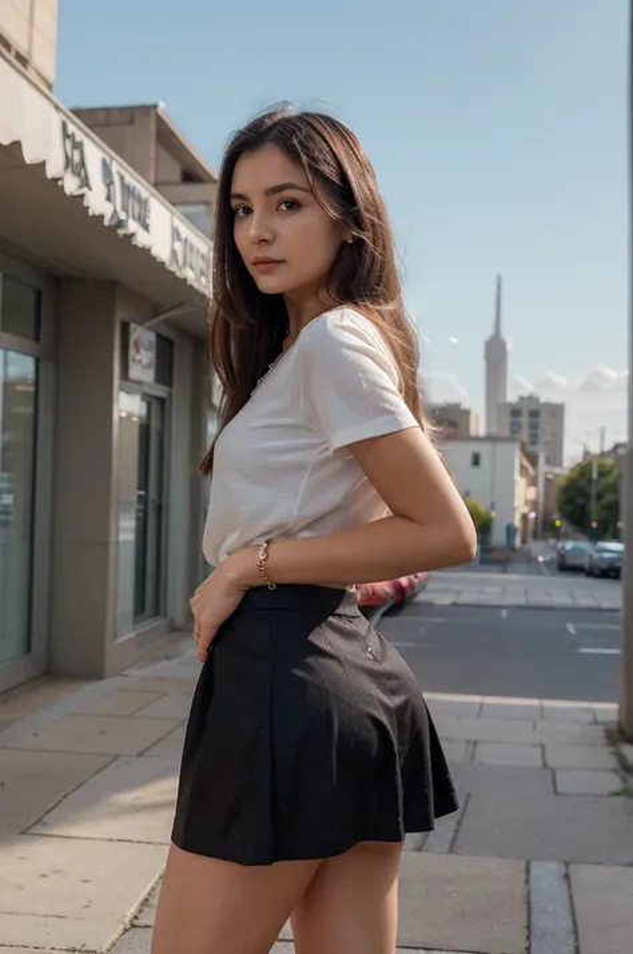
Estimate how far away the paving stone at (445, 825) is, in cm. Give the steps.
Edges: (467, 793), (446, 854)
Real size ~ 27.1 cm
Size in the image = sqrt((467 - 446)**2 + (854 - 793)**2) = 65 px
Focal length ~ 1070 px
Distance from the camera = focal length * real size / size in the image = 1070 * 27.1 / 65 = 446.1 cm
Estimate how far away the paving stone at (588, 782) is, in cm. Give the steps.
Edges: (555, 780), (622, 783)
Real size ~ 35.0 cm
Size in the image = sqrt((622 - 555)**2 + (783 - 780)**2) = 67 px
Distance from the camera = focal length * real size / size in the image = 1070 * 35.0 / 67 = 559.0 cm
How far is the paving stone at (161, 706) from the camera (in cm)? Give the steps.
Edges: (138, 711), (188, 715)
Real size ~ 32.8 cm
Size in the image = sqrt((188 - 138)**2 + (715 - 711)**2) = 50 px
Distance from the camera = focal length * real size / size in the image = 1070 * 32.8 / 50 = 701.9 cm
